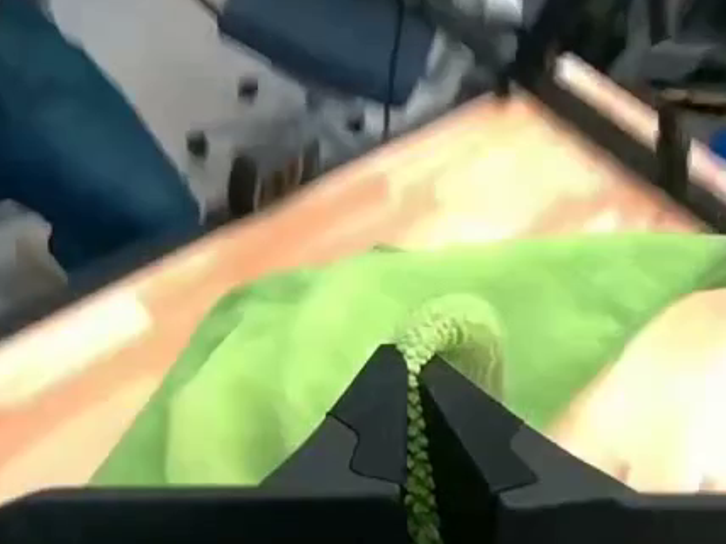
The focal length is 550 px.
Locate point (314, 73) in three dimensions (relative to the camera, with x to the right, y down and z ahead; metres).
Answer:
(-0.113, -0.458, 1.265)

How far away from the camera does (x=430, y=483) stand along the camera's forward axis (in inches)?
3.26

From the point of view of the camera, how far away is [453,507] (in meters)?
0.07

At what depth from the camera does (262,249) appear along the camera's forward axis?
39.3 centimetres

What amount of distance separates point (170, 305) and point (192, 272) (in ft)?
0.10

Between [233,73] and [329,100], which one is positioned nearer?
[329,100]

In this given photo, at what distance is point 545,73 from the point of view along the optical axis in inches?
26.43

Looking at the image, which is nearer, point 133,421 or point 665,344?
point 133,421

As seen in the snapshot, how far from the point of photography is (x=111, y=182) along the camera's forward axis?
734 millimetres

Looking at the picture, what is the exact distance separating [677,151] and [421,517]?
657 millimetres

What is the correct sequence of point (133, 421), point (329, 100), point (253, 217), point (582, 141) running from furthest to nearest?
point (329, 100), point (582, 141), point (253, 217), point (133, 421)

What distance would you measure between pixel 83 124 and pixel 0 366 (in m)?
0.53

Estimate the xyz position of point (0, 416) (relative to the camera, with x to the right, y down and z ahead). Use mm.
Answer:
(-181, 72, 268)

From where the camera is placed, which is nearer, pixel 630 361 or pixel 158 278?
pixel 158 278

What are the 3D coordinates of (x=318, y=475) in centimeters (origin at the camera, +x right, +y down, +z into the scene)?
(-0.5, 2.2, 5.9)

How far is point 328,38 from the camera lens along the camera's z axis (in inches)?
50.02

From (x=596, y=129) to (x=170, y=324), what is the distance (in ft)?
1.85

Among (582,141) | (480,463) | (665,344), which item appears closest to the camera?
(480,463)

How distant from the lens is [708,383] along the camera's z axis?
1.521 feet

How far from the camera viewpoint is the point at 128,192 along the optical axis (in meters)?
0.74

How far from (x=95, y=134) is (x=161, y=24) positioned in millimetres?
1457

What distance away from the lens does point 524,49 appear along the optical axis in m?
0.66

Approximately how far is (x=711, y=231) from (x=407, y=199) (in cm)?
37.7
